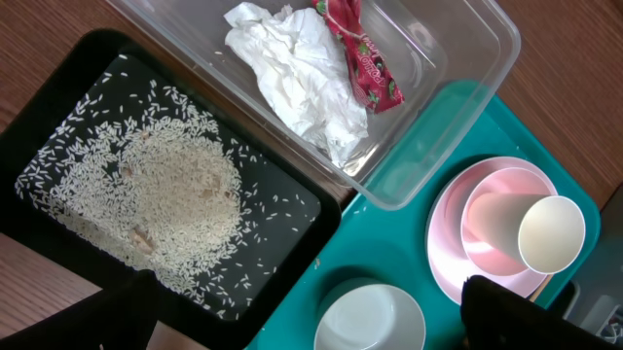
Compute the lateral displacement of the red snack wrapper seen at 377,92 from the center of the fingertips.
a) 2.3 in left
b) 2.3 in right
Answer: b)
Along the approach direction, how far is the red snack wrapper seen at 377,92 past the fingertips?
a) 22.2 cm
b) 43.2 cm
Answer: a)
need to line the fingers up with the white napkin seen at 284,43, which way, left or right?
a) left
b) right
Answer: a)
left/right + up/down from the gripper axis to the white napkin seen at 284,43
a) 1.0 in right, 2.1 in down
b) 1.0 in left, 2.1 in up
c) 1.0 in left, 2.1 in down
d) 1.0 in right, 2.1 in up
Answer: b)
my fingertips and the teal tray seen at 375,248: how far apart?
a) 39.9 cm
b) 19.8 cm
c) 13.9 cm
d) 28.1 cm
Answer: d)
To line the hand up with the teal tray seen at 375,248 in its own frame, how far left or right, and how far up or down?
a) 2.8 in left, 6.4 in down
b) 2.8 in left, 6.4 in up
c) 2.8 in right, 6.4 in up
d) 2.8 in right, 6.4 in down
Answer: d)
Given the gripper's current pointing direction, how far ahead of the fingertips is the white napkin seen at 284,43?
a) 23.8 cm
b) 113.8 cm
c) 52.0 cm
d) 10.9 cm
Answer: a)
